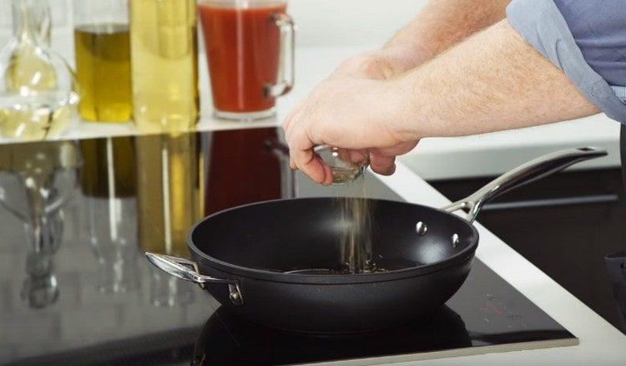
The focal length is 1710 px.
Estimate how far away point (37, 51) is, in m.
2.319
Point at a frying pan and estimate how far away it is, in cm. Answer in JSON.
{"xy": [313, 241], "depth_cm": 181.3}
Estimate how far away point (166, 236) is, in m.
1.920
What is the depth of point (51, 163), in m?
2.212
